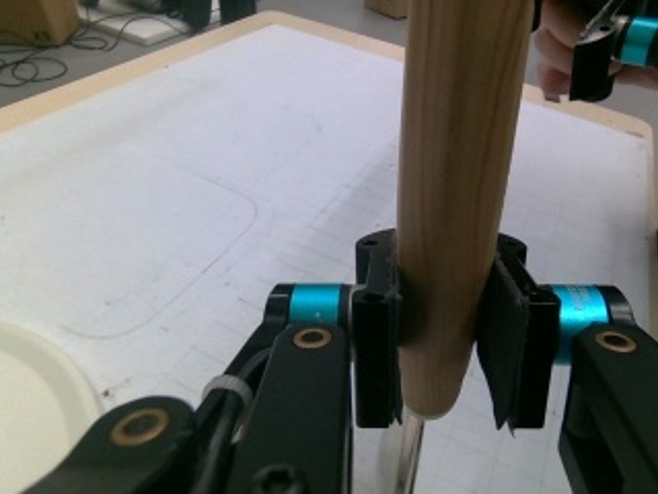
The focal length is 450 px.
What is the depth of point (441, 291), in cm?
8.7
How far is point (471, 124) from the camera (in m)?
0.071
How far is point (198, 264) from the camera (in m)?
0.285
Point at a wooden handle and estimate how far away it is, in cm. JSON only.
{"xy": [467, 33], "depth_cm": 6.5}
